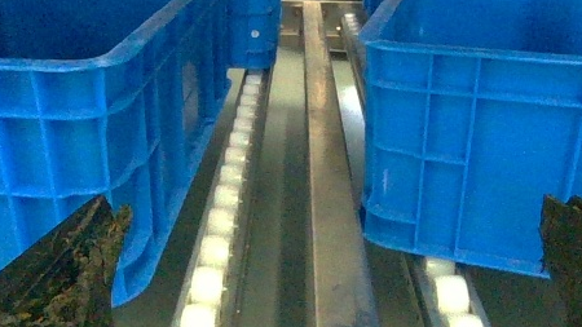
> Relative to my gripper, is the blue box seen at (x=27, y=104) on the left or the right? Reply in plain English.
I'm going with left.
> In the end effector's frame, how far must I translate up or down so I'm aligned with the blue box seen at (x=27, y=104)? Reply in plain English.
Go 0.068 m down.
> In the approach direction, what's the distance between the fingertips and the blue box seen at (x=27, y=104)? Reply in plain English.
0.156 m forward.
